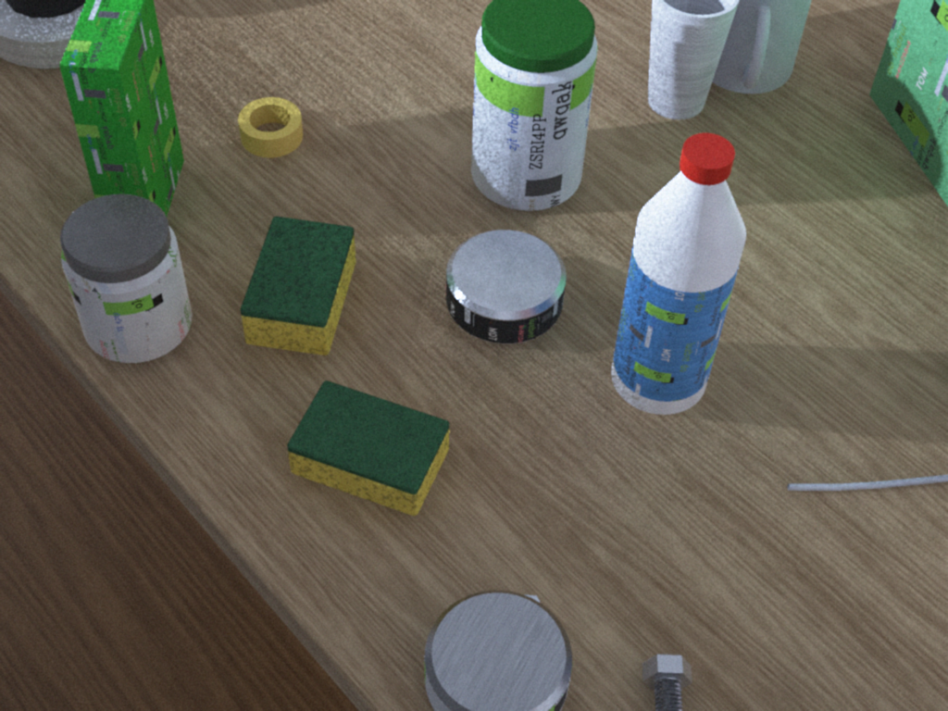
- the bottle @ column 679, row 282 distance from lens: 32.5 inches
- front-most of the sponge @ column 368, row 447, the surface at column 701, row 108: the sponge @ column 368, row 447
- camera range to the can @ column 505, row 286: 37.5 inches
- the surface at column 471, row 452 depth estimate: 35.7 inches
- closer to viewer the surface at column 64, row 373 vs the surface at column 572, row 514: the surface at column 572, row 514
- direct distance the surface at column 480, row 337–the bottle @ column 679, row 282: 7.2 inches
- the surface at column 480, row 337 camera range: 37.8 inches
